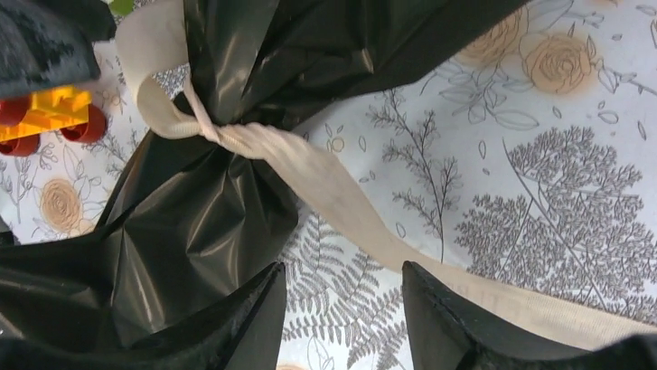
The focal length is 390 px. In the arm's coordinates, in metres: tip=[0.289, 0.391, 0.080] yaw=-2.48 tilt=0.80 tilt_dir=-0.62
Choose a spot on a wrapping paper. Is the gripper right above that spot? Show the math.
Wrapping paper: pixel (534, 162)
Where the gripper would land: (381, 239)
Offset right in the picture ≈ 0.077 m
Offset up in the picture ≈ 0.042 m
Picture right, in the arm's axes = (cos(yaw), sin(yaw)) = (cos(-2.48), sin(-2.48)) = (-0.789, -0.614)
Picture up, in the arm's axes = (-sin(yaw), cos(yaw)) = (0.614, -0.789)
Move = offset right · picture right + offset up · picture up = 0.077 · (-0.789, -0.614) + 0.042 · (0.614, -0.789) = (-0.035, -0.080) m
Goal = tip + move = (0.289, 0.391) + (-0.035, -0.080) = (0.254, 0.311) m
Length of the move = √((-0.035)² + (-0.080)²) = 0.087 m
Lined up (within 0.02 m)? 0.087 ≥ 0.02, so no
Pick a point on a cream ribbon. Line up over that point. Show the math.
Cream ribbon: pixel (585, 327)
Where the gripper would land: (381, 239)
Offset right in the picture ≈ 0.104 m
Offset up in the picture ≈ -0.040 m
Picture right, in the arm's axes = (cos(yaw), sin(yaw)) = (cos(-2.48), sin(-2.48)) = (-0.789, -0.614)
Picture up, in the arm's axes = (-sin(yaw), cos(yaw)) = (0.614, -0.789)
Move = offset right · picture right + offset up · picture up = 0.104 · (-0.789, -0.614) + (-0.040) · (0.614, -0.789) = (-0.107, -0.032) m
Goal = tip + move = (0.289, 0.391) + (-0.107, -0.032) = (0.182, 0.359) m
Length of the move = √((-0.107)² + (-0.032)²) = 0.112 m
Lined up to begin with (within 0.02 m)? 0.112 ≥ 0.02, so no
